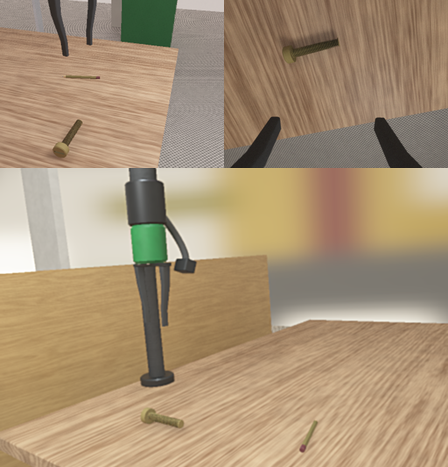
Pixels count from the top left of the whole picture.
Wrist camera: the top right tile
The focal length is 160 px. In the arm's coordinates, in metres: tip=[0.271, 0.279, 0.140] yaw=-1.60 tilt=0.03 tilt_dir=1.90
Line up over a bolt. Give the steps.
Bolt: at (294, 53)
Where the gripper would land: (331, 53)
Error right in the picture: about -0.063 m
Error up in the picture: about 0.003 m
Picture right, in the arm's axes = (cos(yaw), sin(yaw)) = (cos(-1.60), sin(-1.60)) = (-0.029, -1.000)
Picture up, in the arm's axes = (-sin(yaw), cos(yaw)) = (1.000, -0.029)
Move = error right * picture right + error up * picture up = -0.063 * (-0.029, -1.000) + 0.003 * (1.000, -0.029) = (0.005, 0.063) m
Goal = tip + move = (0.271, 0.279) + (0.005, 0.063) = (0.276, 0.342) m
Distance to move = sqrt(0.005^2 + 0.063^2) = 0.063 m
Lined up before moving (within 0.02 m)? 0.063 >= 0.02, so no
